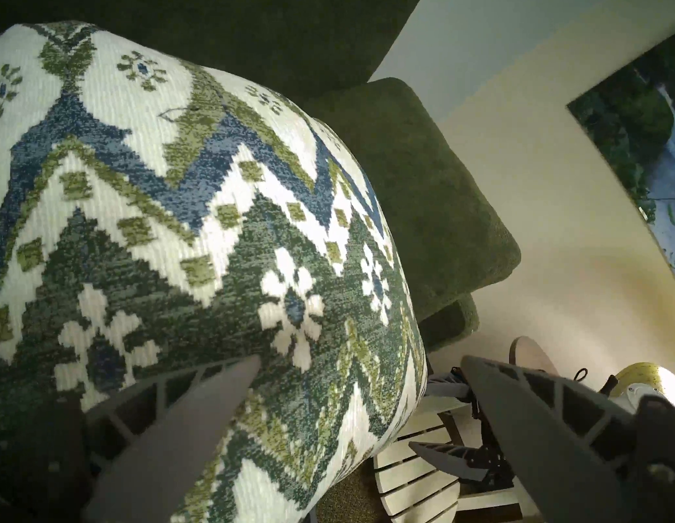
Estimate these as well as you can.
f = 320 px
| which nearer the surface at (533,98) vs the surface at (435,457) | the surface at (435,457) |
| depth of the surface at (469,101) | 59.4 inches |
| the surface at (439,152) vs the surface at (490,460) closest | the surface at (490,460) |
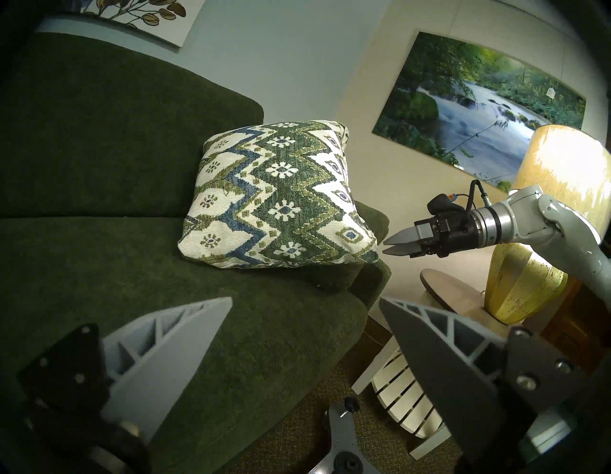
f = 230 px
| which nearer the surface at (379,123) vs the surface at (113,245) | the surface at (113,245) |
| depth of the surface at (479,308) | 32.9 inches |
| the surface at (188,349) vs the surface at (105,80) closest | the surface at (188,349) |
